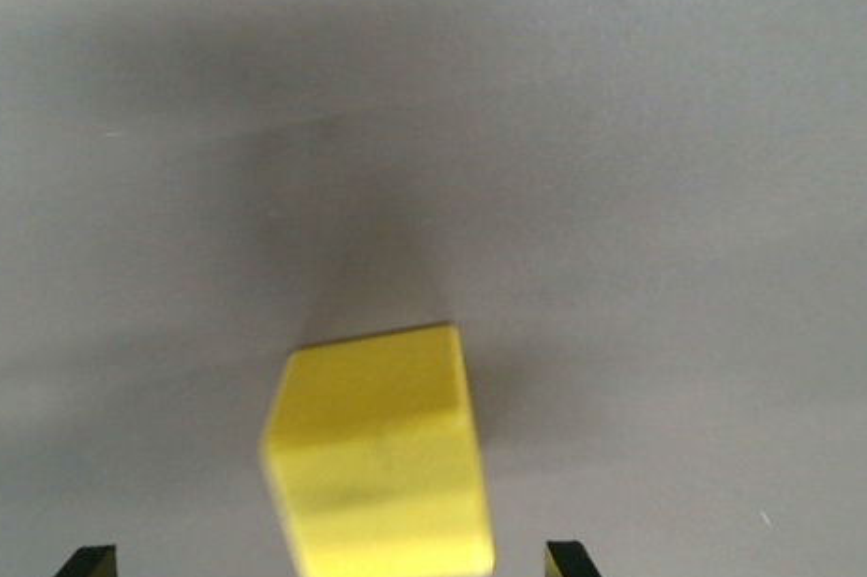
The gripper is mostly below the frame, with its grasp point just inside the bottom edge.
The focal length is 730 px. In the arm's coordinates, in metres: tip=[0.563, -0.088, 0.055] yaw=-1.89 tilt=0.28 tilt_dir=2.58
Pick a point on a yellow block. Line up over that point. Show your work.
Yellow block: pixel (369, 454)
Spot straight below the gripper: (338, 523)
Gap right in the image ≈ 0.008 m
Gap up in the image ≈ 0.020 m
Image right, in the arm's axes = (cos(yaw), sin(yaw)) = (cos(-1.89), sin(-1.89)) = (-0.314, -0.949)
Image up, in the arm's axes = (-sin(yaw), cos(yaw)) = (0.949, -0.314)
Move = gap right · image right + gap up · image up = 0.008 · (-0.314, -0.949) + 0.020 · (0.949, -0.314) = (0.016, -0.014) m
Target = tip + move = (0.563, -0.088) + (0.016, -0.014) = (0.579, -0.102) m
Distance to move = √(0.016² + (-0.014)²) = 0.021 m
Lined up before moving (within 0.02 m)? 0.021 ≥ 0.02, so no
